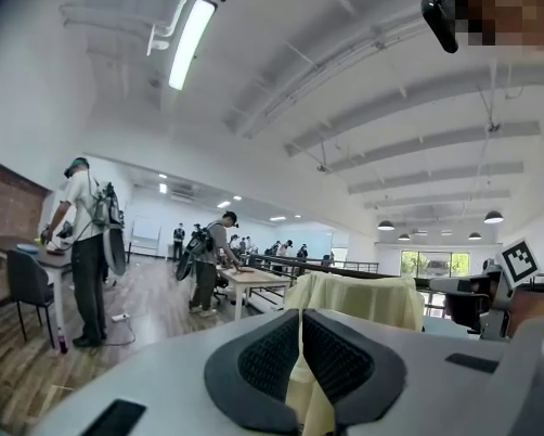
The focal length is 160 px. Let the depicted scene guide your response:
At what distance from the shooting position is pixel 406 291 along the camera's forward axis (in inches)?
12.49

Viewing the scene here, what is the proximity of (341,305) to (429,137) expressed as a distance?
4.267m

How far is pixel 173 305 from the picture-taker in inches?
93.62

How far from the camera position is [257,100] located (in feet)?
8.237

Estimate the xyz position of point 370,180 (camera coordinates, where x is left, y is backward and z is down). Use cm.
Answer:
(-321.8, -480.7, -130.5)

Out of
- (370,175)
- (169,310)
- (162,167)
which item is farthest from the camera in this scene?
(370,175)

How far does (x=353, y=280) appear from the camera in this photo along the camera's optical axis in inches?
15.14

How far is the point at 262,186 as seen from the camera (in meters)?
3.680

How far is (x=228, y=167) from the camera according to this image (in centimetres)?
324.5

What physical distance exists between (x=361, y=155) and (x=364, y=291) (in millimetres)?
4456

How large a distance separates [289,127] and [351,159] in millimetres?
1842

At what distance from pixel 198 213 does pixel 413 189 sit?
7.881 metres

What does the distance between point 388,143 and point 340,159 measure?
132.7cm

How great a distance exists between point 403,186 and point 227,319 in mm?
5613

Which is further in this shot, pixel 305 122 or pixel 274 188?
pixel 274 188

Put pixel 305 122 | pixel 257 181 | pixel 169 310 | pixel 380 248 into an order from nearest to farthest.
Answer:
pixel 169 310, pixel 305 122, pixel 257 181, pixel 380 248

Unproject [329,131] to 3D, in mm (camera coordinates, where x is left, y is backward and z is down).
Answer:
(-1135, -3035, -1796)

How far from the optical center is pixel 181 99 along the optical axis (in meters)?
2.474

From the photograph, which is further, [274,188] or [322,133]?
[274,188]

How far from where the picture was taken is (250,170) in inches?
138.97

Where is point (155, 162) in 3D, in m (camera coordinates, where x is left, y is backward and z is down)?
(1.997, -2.521, -0.956)

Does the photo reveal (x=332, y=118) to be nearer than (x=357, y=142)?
Yes

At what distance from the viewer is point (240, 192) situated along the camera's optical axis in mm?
3370
